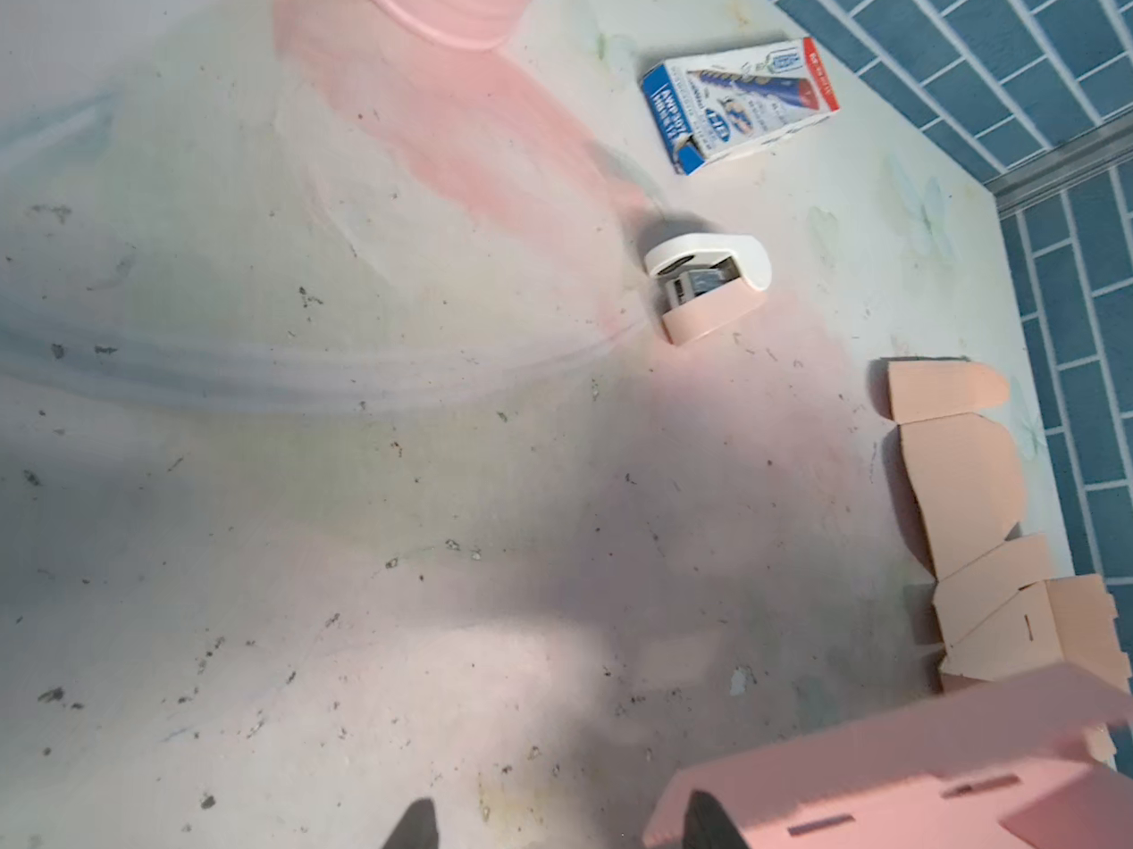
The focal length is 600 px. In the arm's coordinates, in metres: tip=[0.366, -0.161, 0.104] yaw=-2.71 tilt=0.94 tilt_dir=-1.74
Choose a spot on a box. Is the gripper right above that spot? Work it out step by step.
Box: pixel (733, 100)
Spot straight below the gripper: (339, 748)
Offset right in the picture ~ 0.181 m
Offset up in the picture ~ 0.297 m
Picture right, in the arm's axes = (cos(yaw), sin(yaw)) = (cos(-2.71), sin(-2.71)) = (-0.908, -0.418)
Picture up, in the arm's axes = (-sin(yaw), cos(yaw)) = (0.418, -0.908)
Move = offset right * picture right + offset up * picture up = 0.181 * (-0.908, -0.418) + 0.297 * (0.418, -0.908) = (-0.040, -0.345) m
New position = tip + move = (0.366, -0.161) + (-0.040, -0.345) = (0.326, -0.506) m
Length of the move = sqrt((-0.040)**2 + (-0.345)**2) = 0.347 m
Lined up (within 0.02 m)? 0.347 >= 0.02, so no
